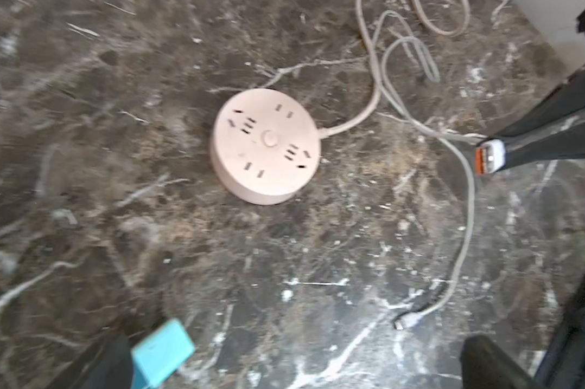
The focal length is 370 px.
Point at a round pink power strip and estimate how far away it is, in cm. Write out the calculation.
Location: (266, 133)
Opposite edges: (217, 116), (310, 178)
Size in pixels = √((310 − 217)² + (178 − 116)²) = 112 px
True size ≈ 9.9 cm
Distance = focal length × true size ÷ size in pixels = 370 × 9.9 ÷ 112 = 32.7 cm
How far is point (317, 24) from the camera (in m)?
0.45
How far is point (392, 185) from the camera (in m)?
0.40
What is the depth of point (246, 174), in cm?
31.5
